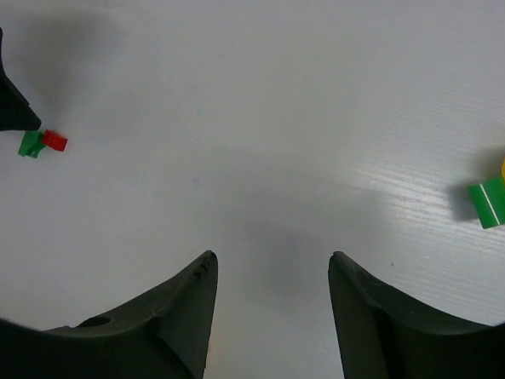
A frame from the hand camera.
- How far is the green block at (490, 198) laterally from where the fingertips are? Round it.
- 15 centimeters right
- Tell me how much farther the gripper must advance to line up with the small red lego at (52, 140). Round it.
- 22 centimeters
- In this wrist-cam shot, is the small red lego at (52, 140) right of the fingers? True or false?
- false
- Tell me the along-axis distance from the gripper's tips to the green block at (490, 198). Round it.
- 7 centimeters
